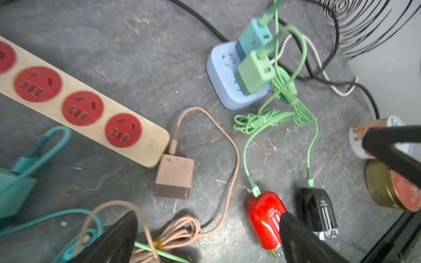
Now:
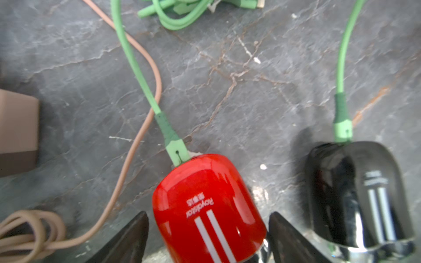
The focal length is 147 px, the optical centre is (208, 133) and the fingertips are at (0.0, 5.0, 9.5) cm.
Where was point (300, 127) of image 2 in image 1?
[293, 180]
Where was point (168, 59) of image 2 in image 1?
[240, 144]
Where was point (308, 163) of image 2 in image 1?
[298, 197]
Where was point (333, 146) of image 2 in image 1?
[307, 189]
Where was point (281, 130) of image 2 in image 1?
[286, 181]
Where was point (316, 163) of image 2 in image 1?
[302, 197]
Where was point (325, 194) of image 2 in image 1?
[307, 211]
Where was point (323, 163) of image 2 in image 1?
[305, 197]
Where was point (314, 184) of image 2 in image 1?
[302, 207]
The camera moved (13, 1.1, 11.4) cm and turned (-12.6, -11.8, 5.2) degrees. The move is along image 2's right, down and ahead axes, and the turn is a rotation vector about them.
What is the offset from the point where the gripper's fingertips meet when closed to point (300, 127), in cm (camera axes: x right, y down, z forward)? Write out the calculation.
In image 1: (293, 180)
Lens distortion: small
Without the rotation = (293, 180) rotated by (12.6, 11.8, -5.2) degrees = (338, 141)
Parallax in x = 338 - 300 = 38 px
Pixels from centre = 338 - 208 = 130 px
Depth = (focal length · move right - pixels from centre · move ahead) / parallax = (147 · 13 - 130 · 11.4) / 38 = (1911 - 1482) / 38 = 429 / 38 = 11.3 cm
Right of the camera = (x - centre x) · depth / focal length = (300 - 208) · 11.3 / 147 = 7.1 cm
Down from the camera = (y - centre y) · depth / focal length = (127 - 133) · 11.3 / 147 = -0.5 cm
Offset = (right, down, depth) - fingertips = (7.1, -0.5, 11.3) - (0.0, 5.0, 9.5) = (7.1, -5.5, 1.8) cm
Between the fingers? no
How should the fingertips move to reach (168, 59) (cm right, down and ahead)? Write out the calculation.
In image 1: (240, 144)
Lens distortion: small
Without the rotation = (240, 144) rotated by (12.6, 11.8, -5.2) degrees = (274, 106)
Parallax in x = 274 - 168 = 106 px
Pixels from centre = 274 - 208 = 66 px
Depth = (focal length · move right - pixels from centre · move ahead) / parallax = (147 · 13 - 66 · 11.4) / 106 = (1911 - 752.4) / 106 = 1158.6 / 106 = 10.9 cm
Right of the camera ≈ -3.0 cm
Down from the camera ≈ -5.1 cm
Offset = (right, down, depth) - fingertips = (-3.0, -5.1, 10.9) - (0.0, 5.0, 9.5) = (-3.0, -10.1, 1.4) cm
Between the fingers? no
